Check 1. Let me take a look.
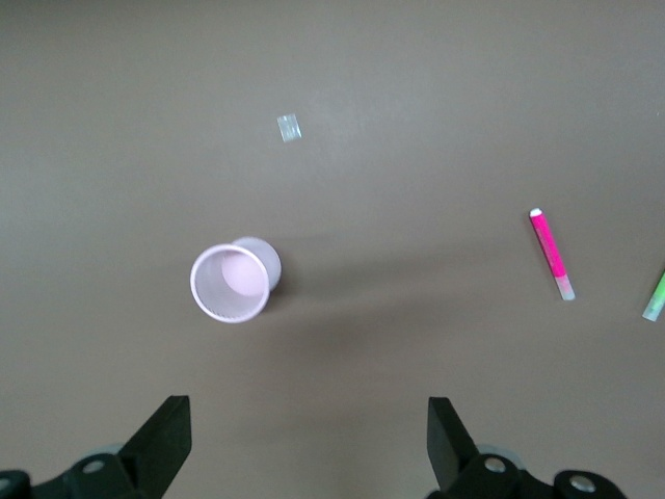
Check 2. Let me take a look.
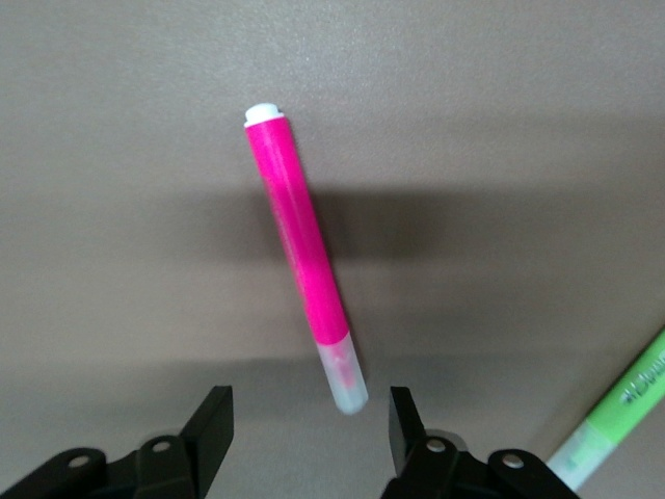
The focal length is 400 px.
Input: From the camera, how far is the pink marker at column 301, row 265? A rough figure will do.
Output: 16 centimeters
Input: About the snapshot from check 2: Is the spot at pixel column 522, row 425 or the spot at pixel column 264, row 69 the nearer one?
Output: the spot at pixel column 264, row 69
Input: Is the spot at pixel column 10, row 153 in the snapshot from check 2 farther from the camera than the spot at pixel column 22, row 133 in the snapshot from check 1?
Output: nope
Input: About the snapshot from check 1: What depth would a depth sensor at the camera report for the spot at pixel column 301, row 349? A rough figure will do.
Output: 56 centimeters
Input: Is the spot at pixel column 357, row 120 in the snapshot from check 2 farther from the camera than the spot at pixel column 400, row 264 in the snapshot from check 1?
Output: nope
